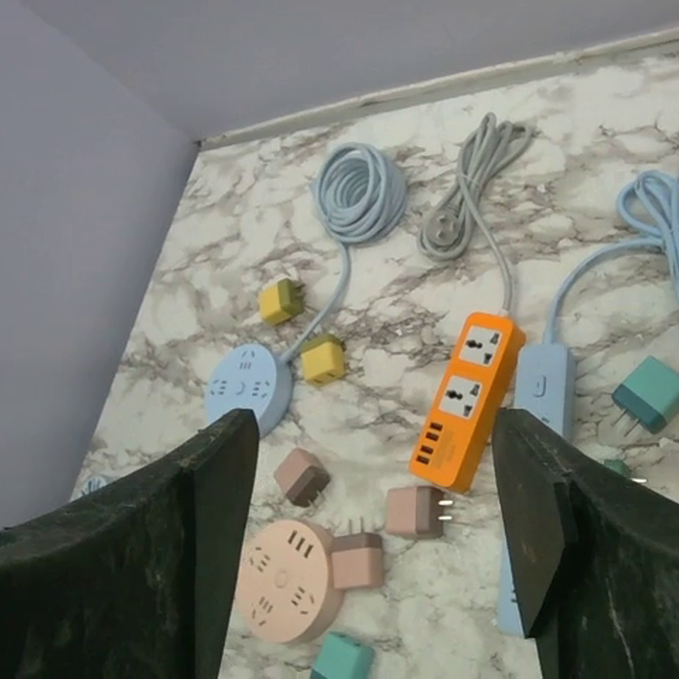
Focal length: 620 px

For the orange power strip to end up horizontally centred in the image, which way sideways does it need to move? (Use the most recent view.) left
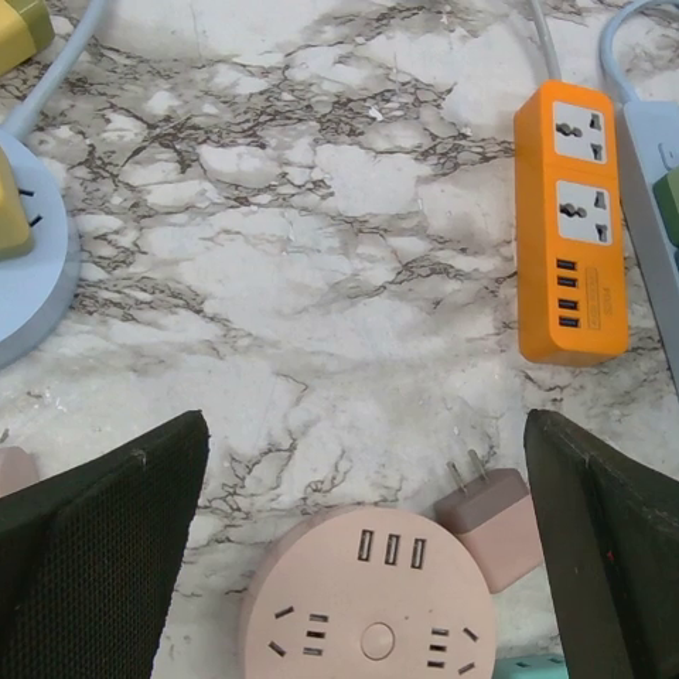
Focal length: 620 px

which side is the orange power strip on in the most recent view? right
